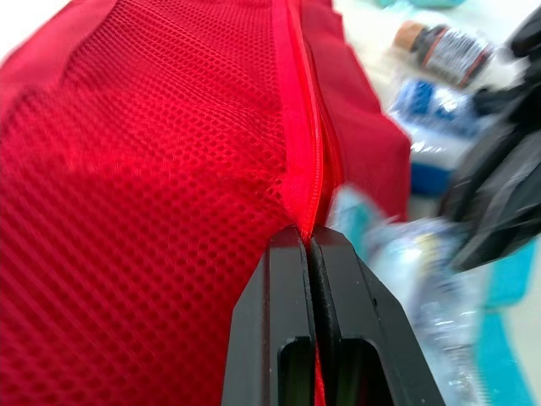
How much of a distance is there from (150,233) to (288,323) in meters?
0.061

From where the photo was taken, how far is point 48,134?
4.65 inches

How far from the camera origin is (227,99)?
145mm

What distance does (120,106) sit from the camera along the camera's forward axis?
0.136m

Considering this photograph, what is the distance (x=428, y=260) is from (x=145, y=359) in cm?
9.4

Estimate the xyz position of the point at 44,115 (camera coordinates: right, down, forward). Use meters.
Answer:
(-0.086, -0.033, 0.125)

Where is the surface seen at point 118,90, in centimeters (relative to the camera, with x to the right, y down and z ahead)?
(-6.6, -4.8, 14.3)

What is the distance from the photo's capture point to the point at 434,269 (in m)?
0.114

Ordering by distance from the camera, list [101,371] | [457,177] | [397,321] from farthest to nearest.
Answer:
[457,177] → [101,371] → [397,321]

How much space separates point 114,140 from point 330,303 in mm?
99

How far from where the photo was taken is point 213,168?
0.118m

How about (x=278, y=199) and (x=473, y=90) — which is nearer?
(x=278, y=199)

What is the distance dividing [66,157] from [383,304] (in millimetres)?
108

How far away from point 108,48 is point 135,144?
0.078m

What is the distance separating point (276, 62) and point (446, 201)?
0.346 feet

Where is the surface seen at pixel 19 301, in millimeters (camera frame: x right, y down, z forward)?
(-68, 27, 90)

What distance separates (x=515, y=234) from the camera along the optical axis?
104 millimetres

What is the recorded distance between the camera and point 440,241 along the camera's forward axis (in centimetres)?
11.7

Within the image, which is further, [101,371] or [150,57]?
[150,57]

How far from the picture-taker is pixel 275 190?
0.116 m

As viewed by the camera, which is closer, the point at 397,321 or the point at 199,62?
the point at 397,321

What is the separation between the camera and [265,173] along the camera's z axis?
0.119m

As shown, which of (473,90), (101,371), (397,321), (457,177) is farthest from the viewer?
(473,90)
